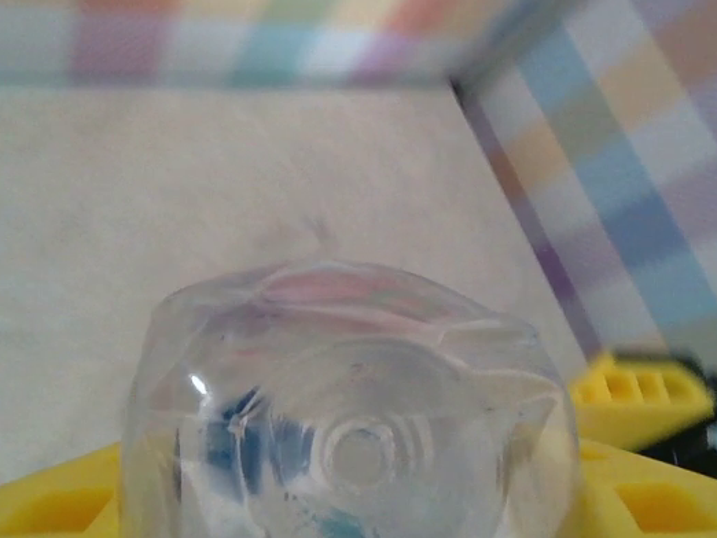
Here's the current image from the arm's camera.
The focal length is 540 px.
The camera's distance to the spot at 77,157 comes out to 48.1 cm.
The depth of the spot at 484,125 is 88.4 cm.
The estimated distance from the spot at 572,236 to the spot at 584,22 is 30.3 cm.
